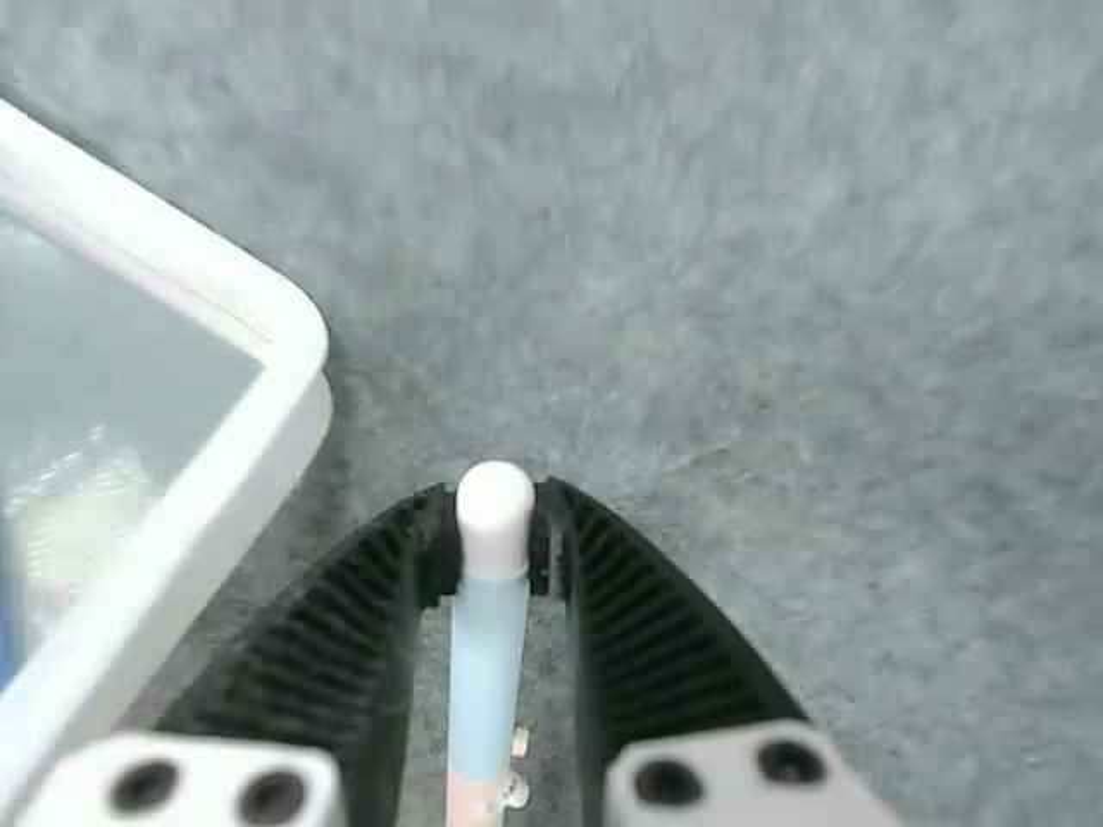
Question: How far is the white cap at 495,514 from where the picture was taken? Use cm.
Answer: 12.4 cm

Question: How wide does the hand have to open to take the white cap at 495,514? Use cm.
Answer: 1.2 cm

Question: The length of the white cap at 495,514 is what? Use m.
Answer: 0.019 m

